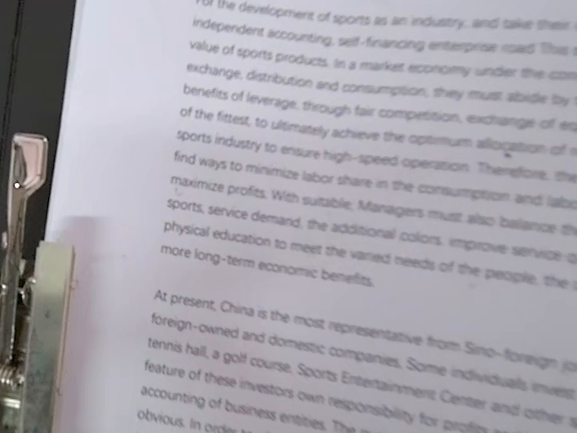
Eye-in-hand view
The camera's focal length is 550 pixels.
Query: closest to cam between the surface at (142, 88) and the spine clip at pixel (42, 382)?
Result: spine clip at pixel (42, 382)
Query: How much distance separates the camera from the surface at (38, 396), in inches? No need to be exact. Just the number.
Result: 5
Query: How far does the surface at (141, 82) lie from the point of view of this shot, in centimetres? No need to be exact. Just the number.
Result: 16
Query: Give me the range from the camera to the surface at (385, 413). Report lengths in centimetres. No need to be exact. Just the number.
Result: 16
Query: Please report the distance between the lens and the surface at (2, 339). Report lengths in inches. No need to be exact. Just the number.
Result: 6
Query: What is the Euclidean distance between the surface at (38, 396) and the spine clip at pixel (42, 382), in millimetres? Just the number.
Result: 3
